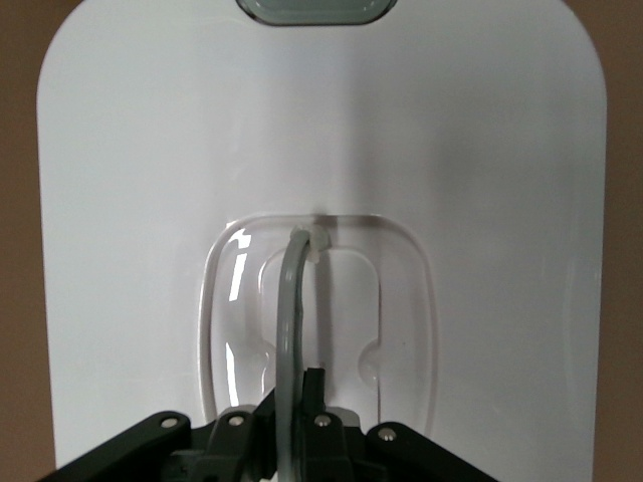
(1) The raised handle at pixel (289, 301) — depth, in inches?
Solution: 5.9
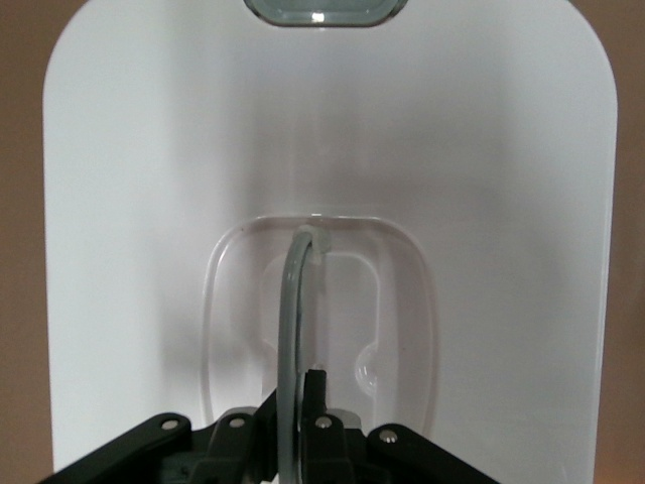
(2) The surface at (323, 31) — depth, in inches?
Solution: 9.2
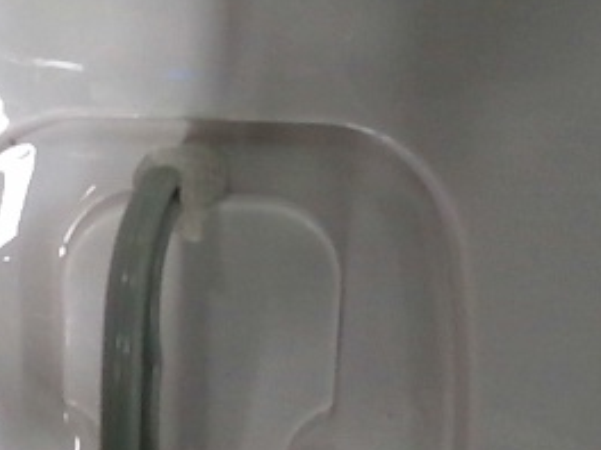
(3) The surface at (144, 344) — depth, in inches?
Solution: 6.1
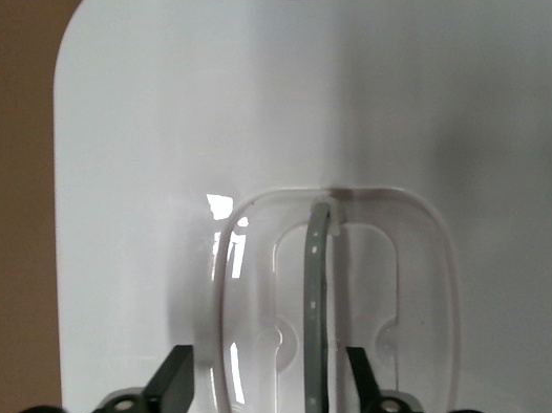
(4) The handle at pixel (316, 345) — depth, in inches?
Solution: 5.4
